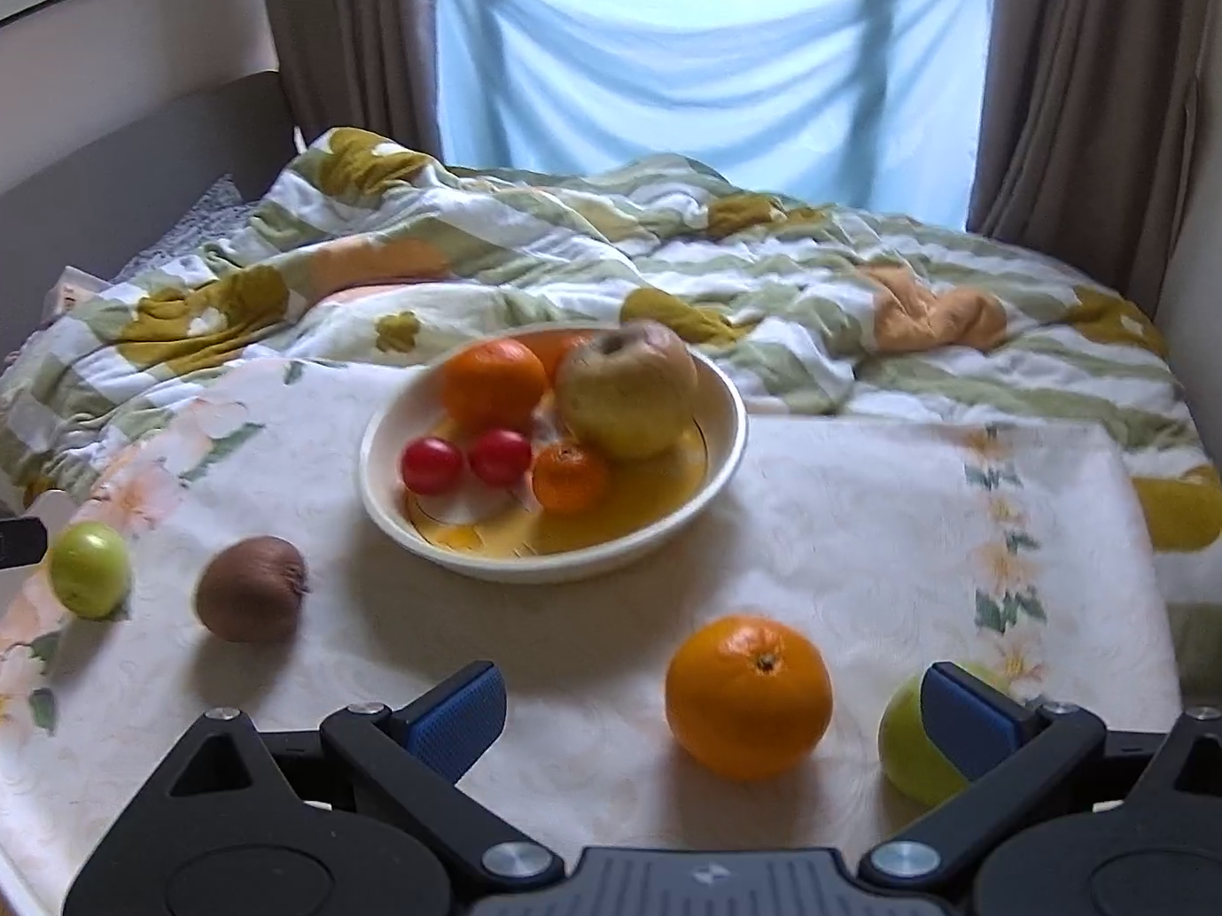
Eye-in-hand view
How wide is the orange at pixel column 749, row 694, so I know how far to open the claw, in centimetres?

5.6 centimetres

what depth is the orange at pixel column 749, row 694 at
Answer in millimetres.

202 millimetres

